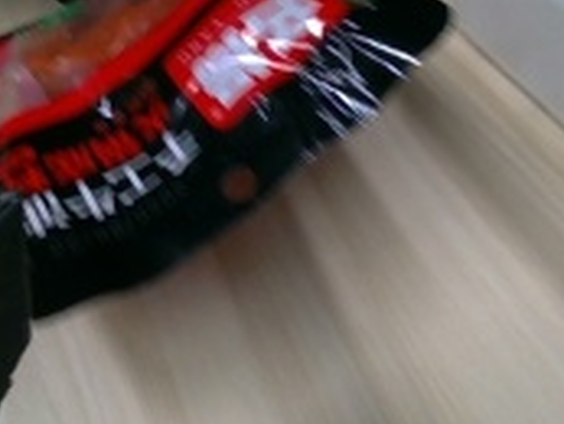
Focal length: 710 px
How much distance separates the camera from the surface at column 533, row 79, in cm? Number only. 18.8
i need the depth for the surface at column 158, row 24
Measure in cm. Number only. 18.4
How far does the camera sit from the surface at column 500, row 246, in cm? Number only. 17.8
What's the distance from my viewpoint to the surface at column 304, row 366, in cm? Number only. 17.1
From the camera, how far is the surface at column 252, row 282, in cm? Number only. 18.5
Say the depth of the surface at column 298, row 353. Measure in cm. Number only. 17.3
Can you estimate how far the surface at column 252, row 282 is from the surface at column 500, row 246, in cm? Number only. 6.2
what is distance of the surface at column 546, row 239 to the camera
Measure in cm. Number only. 17.7
